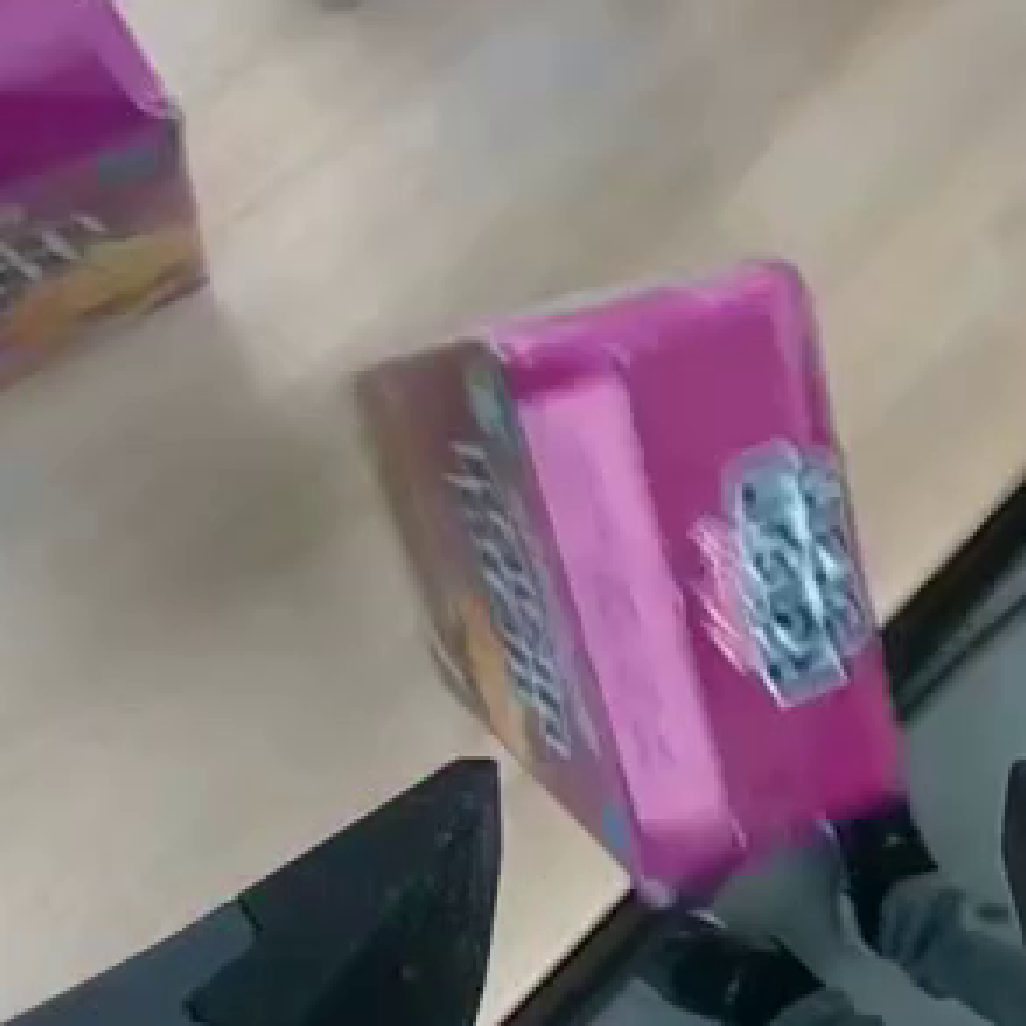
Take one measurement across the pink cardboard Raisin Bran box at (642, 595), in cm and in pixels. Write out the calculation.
Real span ≈ 7.2 cm
Edges: (575, 311), (711, 887)
Apparent span = √((711 - 575)² + (887 - 311)²) = 592 px
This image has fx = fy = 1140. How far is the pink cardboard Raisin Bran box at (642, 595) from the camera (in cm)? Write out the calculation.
Depth = focal length · real span / apparent span = 1140 · 7.2 / 592 = 13.9 cm
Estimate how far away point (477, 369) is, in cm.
13.7
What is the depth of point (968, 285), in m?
0.339
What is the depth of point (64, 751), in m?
0.234
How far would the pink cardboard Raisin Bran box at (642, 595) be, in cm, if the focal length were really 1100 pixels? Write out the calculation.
Depth = focal length · real span / apparent span = 1100 · 7.2 / 592 = 13.4 cm
